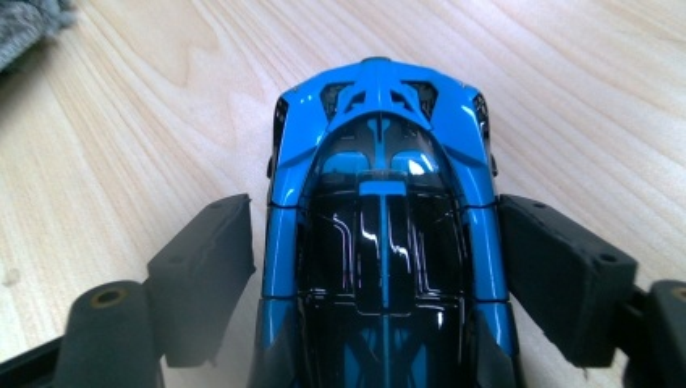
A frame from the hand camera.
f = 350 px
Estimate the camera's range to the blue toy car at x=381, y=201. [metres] 0.075m, roughly.
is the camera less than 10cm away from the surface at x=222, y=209 yes
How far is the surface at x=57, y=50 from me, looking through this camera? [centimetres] Maybe 16.7cm.
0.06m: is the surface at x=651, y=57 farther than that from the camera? yes
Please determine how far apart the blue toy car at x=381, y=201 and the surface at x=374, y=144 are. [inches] Approximately 0.7in.
